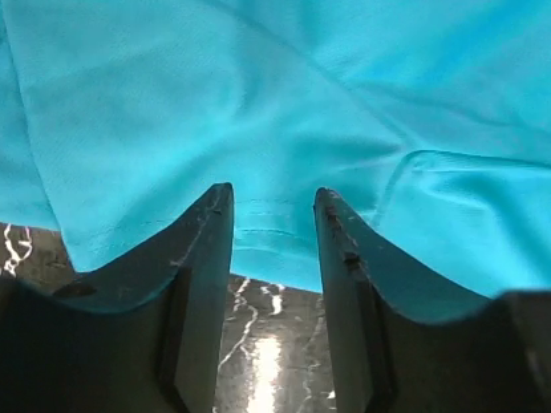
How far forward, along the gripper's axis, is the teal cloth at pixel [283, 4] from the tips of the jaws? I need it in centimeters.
8.5 cm
